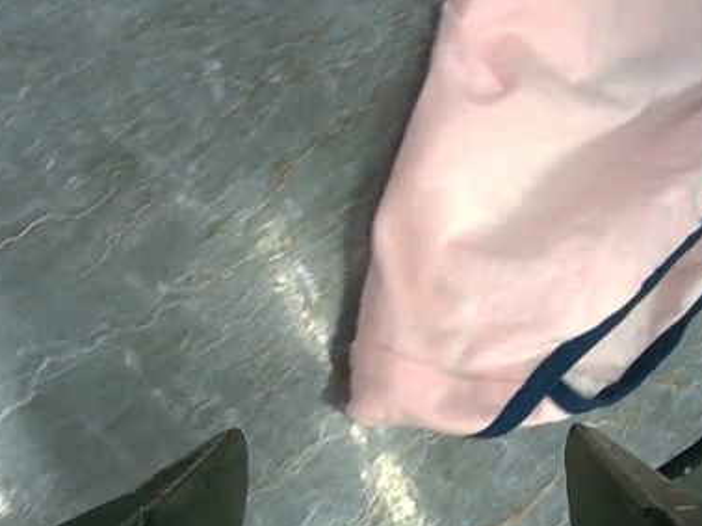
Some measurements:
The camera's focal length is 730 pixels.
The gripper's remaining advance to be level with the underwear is 0.12 metres.
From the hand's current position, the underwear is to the right.
